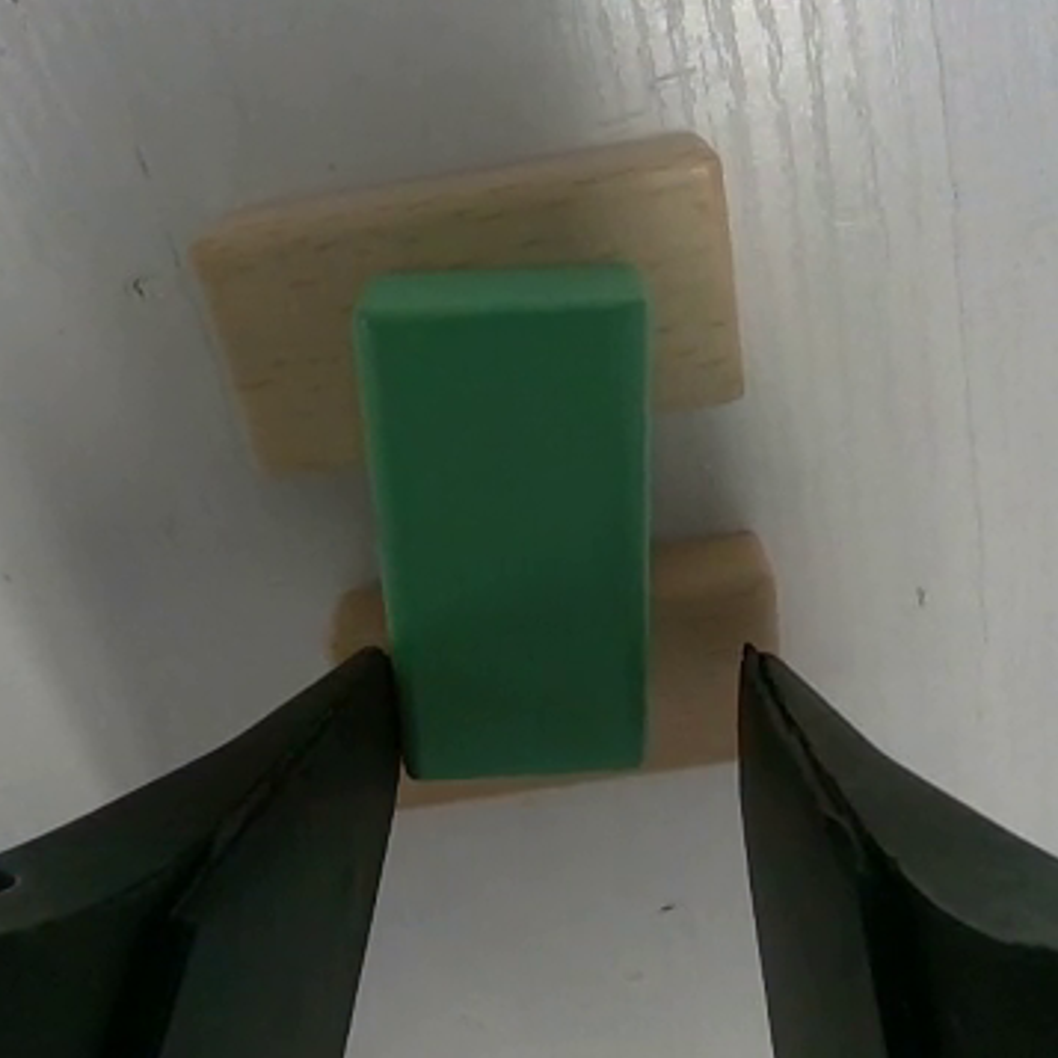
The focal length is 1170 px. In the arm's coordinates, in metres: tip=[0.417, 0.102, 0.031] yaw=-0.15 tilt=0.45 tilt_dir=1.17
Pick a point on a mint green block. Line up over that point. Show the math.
Mint green block: pixel (505, 514)
Going straight down, the gripper lands at: (565, 665)
Gap right in the image ≈ -0.007 m
Gap up in the image ≈ 0.027 m
Image right, in the arm's axes = (cos(yaw), sin(yaw)) = (cos(-0.15), sin(-0.15)) = (0.989, -0.149)
Image up, in the arm's axes = (-sin(yaw), cos(yaw)) = (0.149, 0.989)
Move = gap right · image right + gap up · image up = -0.007 · (0.989, -0.149) + 0.027 · (0.149, 0.989) = (-0.003, 0.028) m
Target = tip + move = (0.417, 0.102) + (-0.003, 0.028) = (0.414, 0.130) m
Distance to move = √((-0.003)² + 0.028²) = 0.028 m
Lined up to begin with (within 0.02 m)? 0.028 ≥ 0.02, so no
